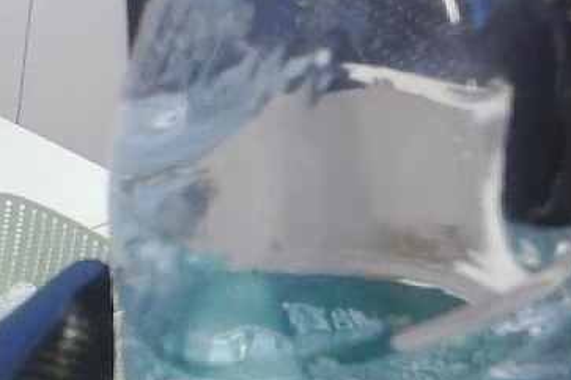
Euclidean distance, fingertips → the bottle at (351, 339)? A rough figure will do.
3 centimetres
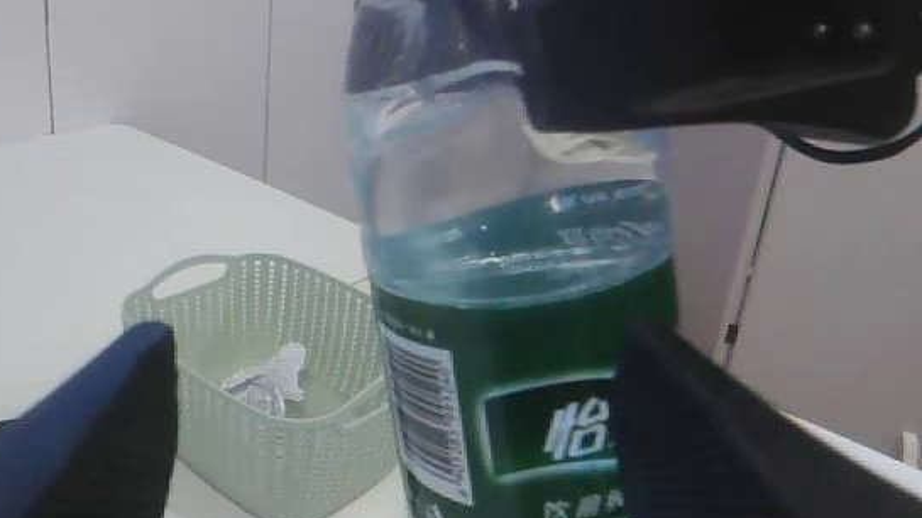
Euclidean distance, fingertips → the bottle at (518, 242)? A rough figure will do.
4 centimetres
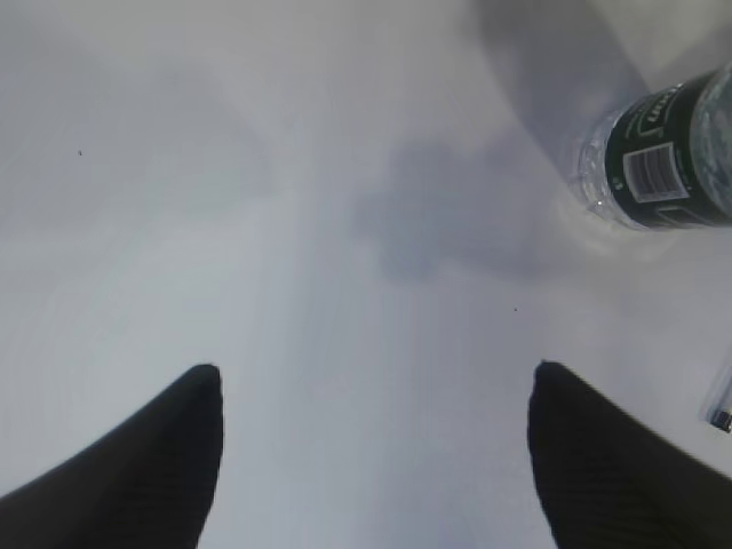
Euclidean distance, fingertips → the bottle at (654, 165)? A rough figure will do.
15 centimetres
